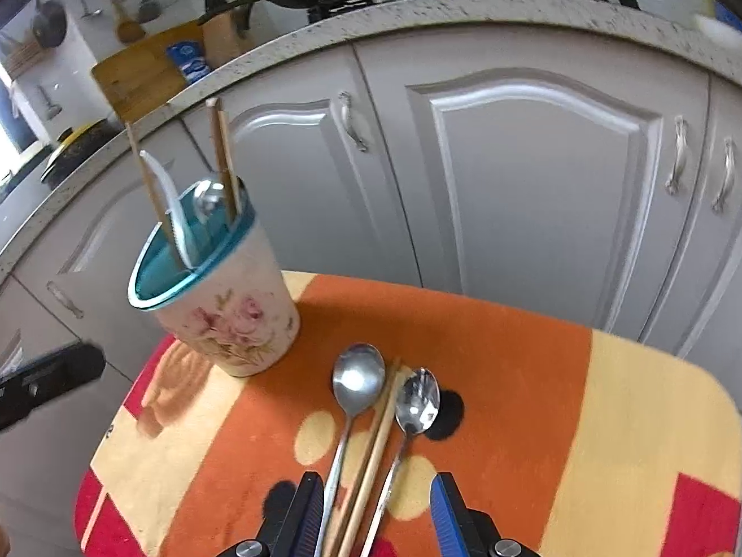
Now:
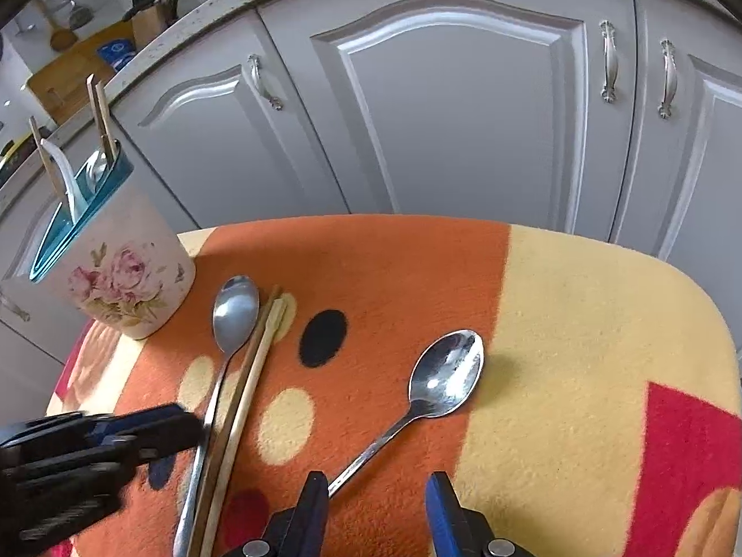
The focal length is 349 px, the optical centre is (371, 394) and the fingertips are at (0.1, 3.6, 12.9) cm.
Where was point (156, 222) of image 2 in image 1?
[275, 271]
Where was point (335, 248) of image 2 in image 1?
[450, 330]
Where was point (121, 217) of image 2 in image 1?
[249, 265]
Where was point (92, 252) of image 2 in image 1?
[216, 296]
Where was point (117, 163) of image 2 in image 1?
[242, 206]
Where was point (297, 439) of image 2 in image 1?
[422, 501]
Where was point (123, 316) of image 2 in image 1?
[232, 356]
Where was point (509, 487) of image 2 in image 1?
[575, 555]
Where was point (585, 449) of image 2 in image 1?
[628, 523]
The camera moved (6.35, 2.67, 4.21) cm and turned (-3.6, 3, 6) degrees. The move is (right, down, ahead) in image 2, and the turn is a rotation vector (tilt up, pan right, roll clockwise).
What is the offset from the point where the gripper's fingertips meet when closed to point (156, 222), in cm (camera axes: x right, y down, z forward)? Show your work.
In image 1: (275, 271)
Lens distortion: too large to triangulate
Depth by eye ≈ 20.2 cm
Right of the camera ≈ -16.2 cm
Down from the camera ≈ -13.0 cm
Offset = (right, down, depth) - fingertips = (-16.2, -13.0, 20.2) - (0.1, 3.6, 12.9) = (-16.3, -16.6, 7.3) cm
Between the fingers? no
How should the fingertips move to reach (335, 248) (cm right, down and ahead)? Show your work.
In image 1: (450, 330)
Lens distortion: small
Corrected for the turn = (450, 330) rotated by (3.6, -3, -6) degrees = (424, 301)
Disparity in x = 424 - 335 = 89 px
Pixels from centre = 424 - 371 = 53 px
Depth = (focal length · move right - pixels from centre · move ahead) / disparity = (349 · 6.35 - 53 · 4.21) / 89 = (2216.15 - 223.13) / 89 = 1993.02 / 89 = 22.4 cm
Right of the camera ≈ -2.5 cm
Down from the camera ≈ -10.1 cm
Offset = (right, down, depth) - fingertips = (-2.5, -10.1, 22.4) - (0.1, 3.6, 12.9) = (-2.6, -13.7, 9.5) cm
Between the fingers? no
